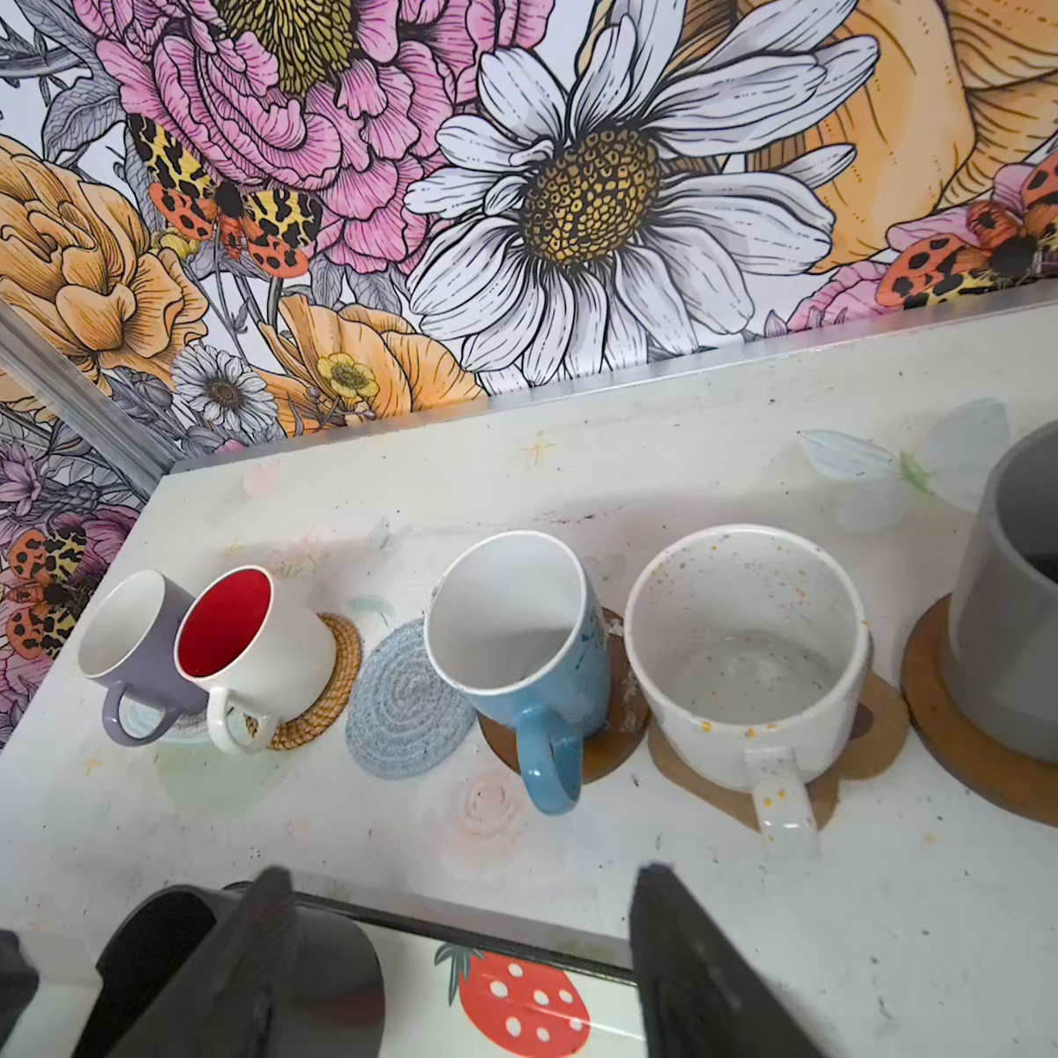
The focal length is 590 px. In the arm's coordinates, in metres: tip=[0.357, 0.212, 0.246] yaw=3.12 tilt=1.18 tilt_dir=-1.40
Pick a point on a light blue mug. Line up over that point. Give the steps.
Light blue mug: at (522, 619)
Where the gripper would land: (683, 998)
Offset right in the picture ≈ -0.041 m
Offset up in the picture ≈ 0.162 m
Picture right, in the arm's axes = (cos(yaw), sin(yaw)) = (cos(3.12), sin(3.12)) = (-1.000, 0.022)
Picture up, in the arm's axes = (-sin(yaw), cos(yaw)) = (-0.022, -1.000)
Move = offset right × picture right + offset up × picture up = -0.041 × (-1.000, 0.022) + 0.162 × (-0.022, -1.000) = (0.037, -0.163) m
New position = tip + move = (0.357, 0.212) + (0.037, -0.163) = (0.394, 0.049) m
Length of the move = √(0.037² + (-0.163)²) = 0.167 m
Already lined up (within 0.02 m)? 0.167 ≥ 0.02, so no
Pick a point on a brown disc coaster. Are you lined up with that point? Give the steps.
Brown disc coaster: at (622, 729)
Where the gripper would land: (683, 998)
Offset right in the picture ≈ -0.005 m
Offset up in the picture ≈ 0.116 m
Picture right, in the arm's axes = (cos(yaw), sin(yaw)) = (cos(3.12), sin(3.12)) = (-1.000, 0.022)
Picture up, in the arm's axes = (-sin(yaw), cos(yaw)) = (-0.022, -1.000)
Move = offset right × picture right + offset up × picture up = -0.005 × (-1.000, 0.022) + 0.116 × (-0.022, -1.000) = (0.002, -0.116) m
New position = tip + move = (0.357, 0.212) + (0.002, -0.116) = (0.359, 0.096) m
Length of the move = √(0.002² + (-0.116)²) = 0.116 m
Lined up (within 0.02 m)? 0.116 ≥ 0.02, so no
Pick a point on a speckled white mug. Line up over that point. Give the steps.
Speckled white mug: at (746, 614)
Where the gripper would land: (683, 998)
Offset right in the picture ≈ 0.072 m
Offset up in the picture ≈ 0.148 m
Picture right, in the arm's axes = (cos(yaw), sin(yaw)) = (cos(3.12), sin(3.12)) = (-1.000, 0.022)
Picture up, in the arm's axes = (-sin(yaw), cos(yaw)) = (-0.022, -1.000)
Move = offset right × picture right + offset up × picture up = 0.072 × (-1.000, 0.022) + 0.148 × (-0.022, -1.000) = (-0.075, -0.146) m
New position = tip + move = (0.357, 0.212) + (-0.075, -0.146) = (0.282, 0.066) m
Length of the move = √((-0.075)² + (-0.146)²) = 0.164 m
Already lined up (within 0.02 m)? 0.164 ≥ 0.02, so no
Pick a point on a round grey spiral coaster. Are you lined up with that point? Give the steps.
Round grey spiral coaster: at (411, 714)
Where the gripper would land: (683, 998)
Offset right in the picture ≈ -0.142 m
Offset up in the picture ≈ 0.154 m
Picture right, in the arm's axes = (cos(yaw), sin(yaw)) = (cos(3.12), sin(3.12)) = (-1.000, 0.022)
Picture up, in the arm's axes = (-sin(yaw), cos(yaw)) = (-0.022, -1.000)
Move = offset right × picture right + offset up × picture up = -0.142 × (-1.000, 0.022) + 0.154 × (-0.022, -1.000) = (0.139, -0.157) m
New position = tip + move = (0.357, 0.212) + (0.139, -0.157) = (0.496, 0.055) m
Length of the move = √(0.139² + (-0.157)²) = 0.210 m
Lined up (within 0.02 m)? 0.210 ≥ 0.02, so no
